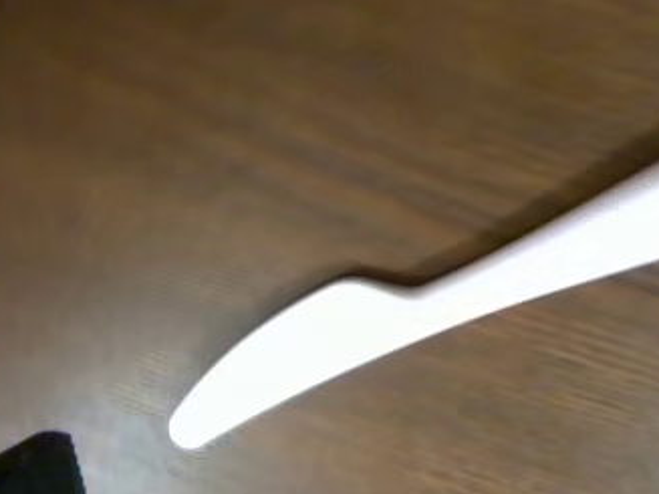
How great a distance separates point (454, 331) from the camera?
0.163 m

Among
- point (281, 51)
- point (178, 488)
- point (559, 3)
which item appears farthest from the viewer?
point (178, 488)

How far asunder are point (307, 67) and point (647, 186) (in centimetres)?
8.4

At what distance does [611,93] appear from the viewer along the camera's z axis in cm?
13.8

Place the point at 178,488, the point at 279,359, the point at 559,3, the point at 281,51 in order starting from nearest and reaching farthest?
the point at 559,3, the point at 281,51, the point at 279,359, the point at 178,488

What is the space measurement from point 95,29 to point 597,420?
0.161 metres

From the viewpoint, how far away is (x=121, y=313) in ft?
0.632

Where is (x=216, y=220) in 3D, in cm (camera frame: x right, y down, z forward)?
(-2.9, -0.7, 17.6)

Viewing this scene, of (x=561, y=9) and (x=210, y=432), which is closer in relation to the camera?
(x=561, y=9)

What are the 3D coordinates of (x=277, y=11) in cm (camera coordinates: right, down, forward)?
(-1.2, -5.6, 15.7)

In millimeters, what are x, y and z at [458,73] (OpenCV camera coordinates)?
(30, -40, 147)

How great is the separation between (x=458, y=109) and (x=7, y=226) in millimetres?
134

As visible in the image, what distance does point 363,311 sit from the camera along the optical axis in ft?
0.551

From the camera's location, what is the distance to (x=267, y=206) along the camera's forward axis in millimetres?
170

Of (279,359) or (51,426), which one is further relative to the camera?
(51,426)

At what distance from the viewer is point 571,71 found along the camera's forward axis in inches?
5.48

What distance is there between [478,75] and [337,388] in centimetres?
8.9

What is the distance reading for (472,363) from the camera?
0.537 feet

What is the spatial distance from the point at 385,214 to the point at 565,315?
50mm

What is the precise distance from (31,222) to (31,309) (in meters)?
0.027

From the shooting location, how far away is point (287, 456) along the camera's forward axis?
188mm

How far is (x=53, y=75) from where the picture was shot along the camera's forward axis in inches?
7.10
